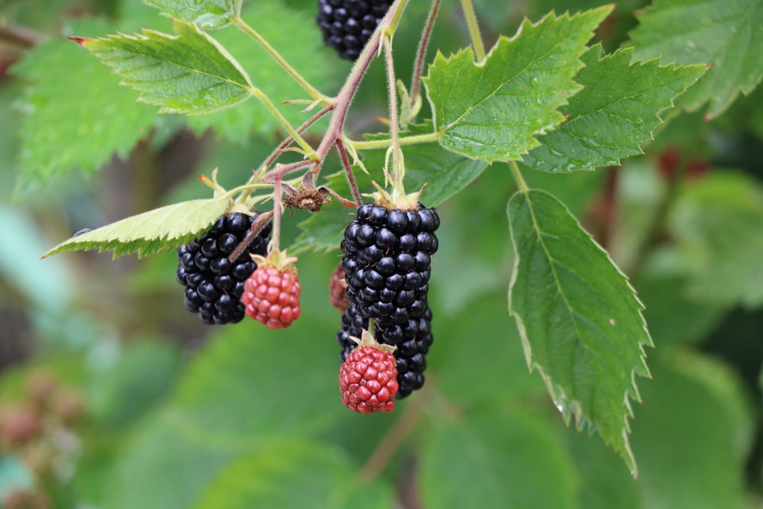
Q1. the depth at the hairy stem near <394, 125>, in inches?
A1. I'd estimate 8.8 inches.

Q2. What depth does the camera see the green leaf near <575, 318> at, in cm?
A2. About 25.2 centimeters.

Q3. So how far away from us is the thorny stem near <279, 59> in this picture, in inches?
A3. 9.3 inches from the camera.

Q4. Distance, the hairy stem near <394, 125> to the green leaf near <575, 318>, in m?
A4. I get 0.068 meters.

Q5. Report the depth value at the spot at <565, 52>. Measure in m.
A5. Roughly 0.222 meters from the viewpoint.

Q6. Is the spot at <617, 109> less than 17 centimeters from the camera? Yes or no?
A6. no

